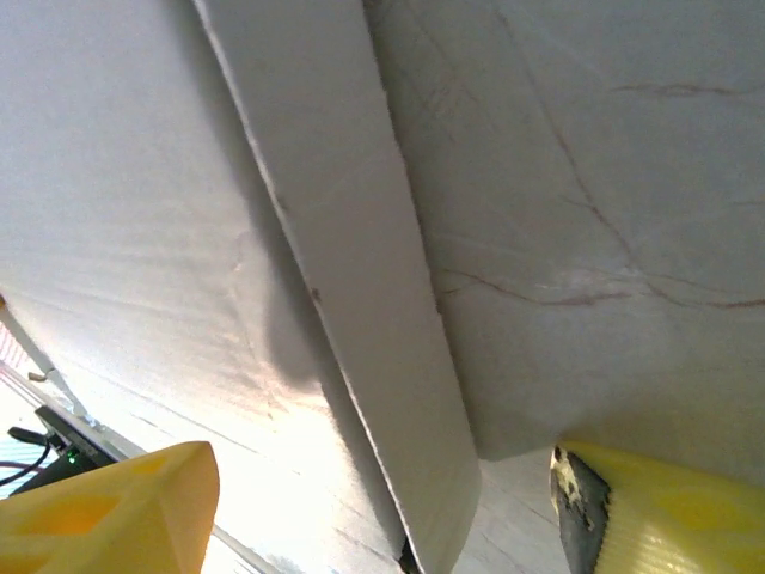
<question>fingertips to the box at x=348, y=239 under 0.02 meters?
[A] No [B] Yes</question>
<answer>[A]</answer>
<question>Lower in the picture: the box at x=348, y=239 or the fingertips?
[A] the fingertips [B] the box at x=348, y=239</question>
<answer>[A]</answer>
